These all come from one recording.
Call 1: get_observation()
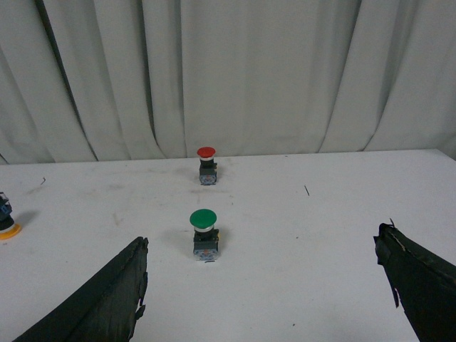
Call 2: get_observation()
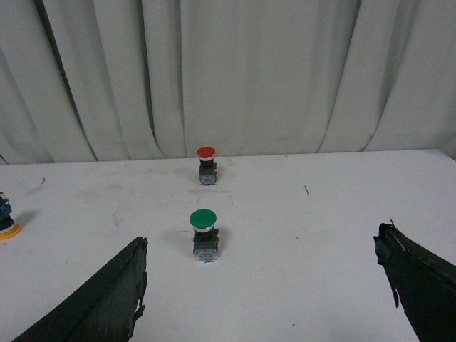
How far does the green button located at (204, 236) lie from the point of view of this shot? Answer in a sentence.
The depth at the green button located at (204, 236) is 15.7 inches.
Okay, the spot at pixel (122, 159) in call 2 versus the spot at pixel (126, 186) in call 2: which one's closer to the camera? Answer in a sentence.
Between the spot at pixel (126, 186) in call 2 and the spot at pixel (122, 159) in call 2, the nearer to the camera turns out to be the spot at pixel (126, 186) in call 2.
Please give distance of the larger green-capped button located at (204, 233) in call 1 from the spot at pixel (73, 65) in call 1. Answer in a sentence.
The 3D distance between the larger green-capped button located at (204, 233) in call 1 and the spot at pixel (73, 65) in call 1 comes to 17.3 inches.
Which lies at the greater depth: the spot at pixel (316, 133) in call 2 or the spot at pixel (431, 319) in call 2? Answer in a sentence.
Of the spot at pixel (316, 133) in call 2 and the spot at pixel (431, 319) in call 2, the one with the larger depth is the spot at pixel (316, 133) in call 2.
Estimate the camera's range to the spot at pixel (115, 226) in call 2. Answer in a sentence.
As far as I can tell, the spot at pixel (115, 226) in call 2 is 19.9 inches from the camera.
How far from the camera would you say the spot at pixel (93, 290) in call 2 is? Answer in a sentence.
From where the picture was taken, the spot at pixel (93, 290) in call 2 is about 3.0 inches away.
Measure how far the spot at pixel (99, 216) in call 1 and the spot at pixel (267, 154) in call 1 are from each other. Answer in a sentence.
The actual distance between the spot at pixel (99, 216) in call 1 and the spot at pixel (267, 154) in call 1 is close to 16.0 inches.
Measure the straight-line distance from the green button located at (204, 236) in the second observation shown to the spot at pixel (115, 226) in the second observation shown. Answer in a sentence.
In the real scene, the green button located at (204, 236) in the second observation shown and the spot at pixel (115, 226) in the second observation shown are separated by 7.8 inches, point to point.
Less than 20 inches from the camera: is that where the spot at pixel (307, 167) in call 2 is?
no
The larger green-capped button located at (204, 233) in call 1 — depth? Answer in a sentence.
Along the camera's viewing axis, the larger green-capped button located at (204, 233) in call 1 is 15.6 inches out.
